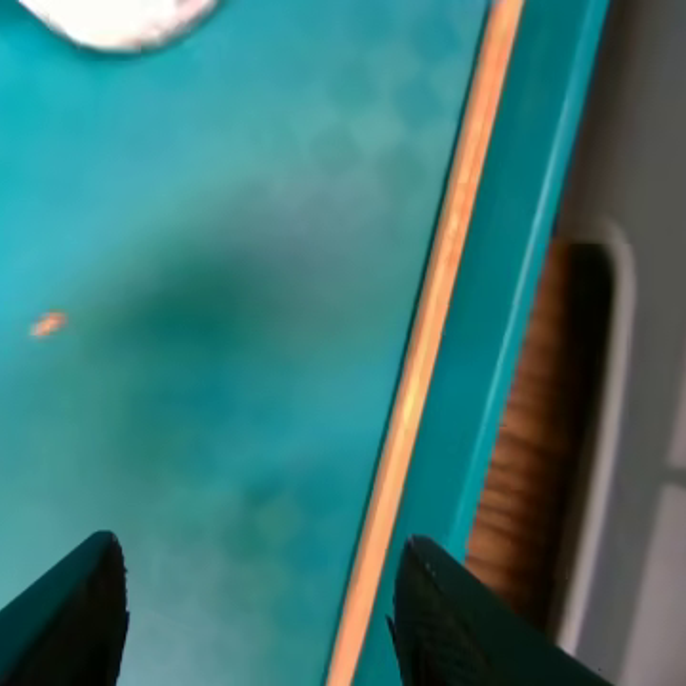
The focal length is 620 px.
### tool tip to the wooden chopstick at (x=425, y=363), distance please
8.7 centimetres.

